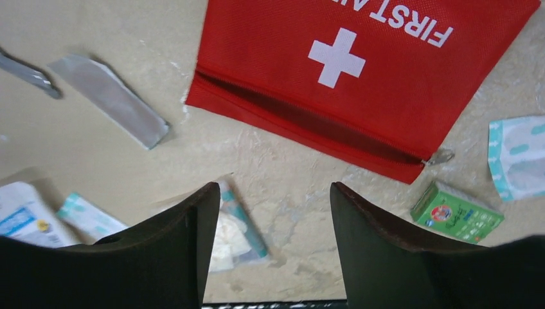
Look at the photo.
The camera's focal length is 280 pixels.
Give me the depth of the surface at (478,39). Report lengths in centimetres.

17.0 centimetres

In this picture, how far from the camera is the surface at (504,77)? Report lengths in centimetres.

18.9 centimetres

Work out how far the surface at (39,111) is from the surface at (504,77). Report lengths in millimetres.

369 millimetres

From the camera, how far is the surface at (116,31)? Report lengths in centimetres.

20.6 centimetres

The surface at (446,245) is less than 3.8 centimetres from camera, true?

nope

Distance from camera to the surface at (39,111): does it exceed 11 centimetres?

yep

